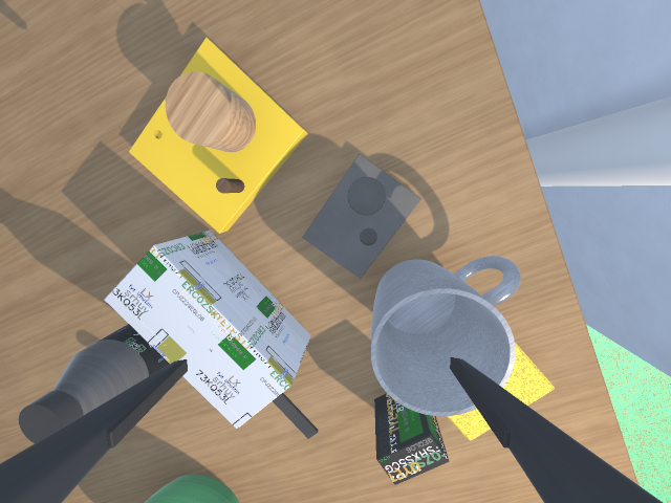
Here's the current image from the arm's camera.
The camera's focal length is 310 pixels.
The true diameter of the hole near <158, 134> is 7 mm.
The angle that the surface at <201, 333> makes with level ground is 0 deg.
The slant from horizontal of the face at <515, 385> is 0 deg.
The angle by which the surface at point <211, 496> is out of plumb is 16 deg.
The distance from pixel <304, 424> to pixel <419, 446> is 136 mm.
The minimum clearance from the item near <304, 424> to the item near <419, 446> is 73 mm.
